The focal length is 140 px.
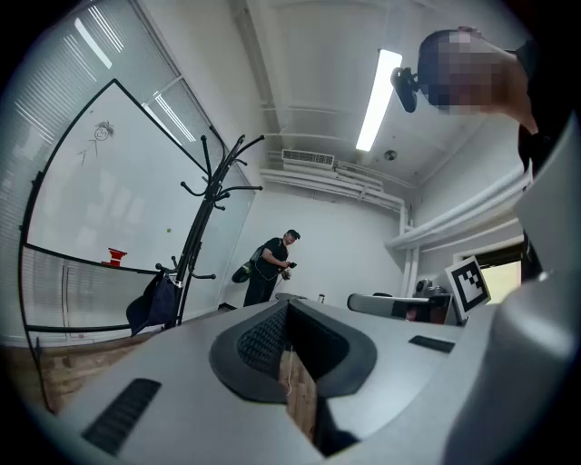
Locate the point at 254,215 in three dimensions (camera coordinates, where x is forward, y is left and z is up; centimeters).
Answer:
(245.9, 61.2, 30.0)

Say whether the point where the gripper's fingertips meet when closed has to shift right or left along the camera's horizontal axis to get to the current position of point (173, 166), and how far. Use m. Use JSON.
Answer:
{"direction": "left", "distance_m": 0.762}

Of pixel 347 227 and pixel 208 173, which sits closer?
pixel 208 173

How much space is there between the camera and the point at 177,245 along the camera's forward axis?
0.863 meters

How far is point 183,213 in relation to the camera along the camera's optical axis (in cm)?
87.1

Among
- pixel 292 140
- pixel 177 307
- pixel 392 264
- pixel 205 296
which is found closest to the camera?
pixel 177 307

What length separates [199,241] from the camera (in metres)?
0.496

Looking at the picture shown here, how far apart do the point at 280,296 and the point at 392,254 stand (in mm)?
2016

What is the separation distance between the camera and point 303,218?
2.365 m

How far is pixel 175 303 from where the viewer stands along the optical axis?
0.409 metres

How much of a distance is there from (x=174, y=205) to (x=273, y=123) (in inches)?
90.91

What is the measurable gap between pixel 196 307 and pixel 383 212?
135.64 inches

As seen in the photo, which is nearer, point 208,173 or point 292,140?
point 208,173

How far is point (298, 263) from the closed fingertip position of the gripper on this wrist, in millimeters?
2101

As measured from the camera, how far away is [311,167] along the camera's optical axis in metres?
2.085

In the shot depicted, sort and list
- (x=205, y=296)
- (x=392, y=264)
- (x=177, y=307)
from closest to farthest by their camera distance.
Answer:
(x=177, y=307), (x=205, y=296), (x=392, y=264)

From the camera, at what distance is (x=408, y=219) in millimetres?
1918

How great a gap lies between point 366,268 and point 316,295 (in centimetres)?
92.8

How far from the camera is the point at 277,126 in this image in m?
2.166

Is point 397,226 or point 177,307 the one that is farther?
point 397,226

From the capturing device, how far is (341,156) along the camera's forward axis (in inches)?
87.60

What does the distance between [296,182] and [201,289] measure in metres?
2.212

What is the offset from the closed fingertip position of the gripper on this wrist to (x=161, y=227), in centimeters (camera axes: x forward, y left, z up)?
(60.7, 85.0, 8.4)

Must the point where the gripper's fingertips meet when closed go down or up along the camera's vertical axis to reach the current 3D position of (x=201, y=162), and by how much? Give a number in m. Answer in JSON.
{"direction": "up", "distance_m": 0.796}

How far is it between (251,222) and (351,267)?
1.885 meters

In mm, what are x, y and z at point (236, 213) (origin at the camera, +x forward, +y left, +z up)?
(2089, 818, 289)

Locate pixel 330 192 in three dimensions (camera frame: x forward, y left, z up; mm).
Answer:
(2207, -724, 677)
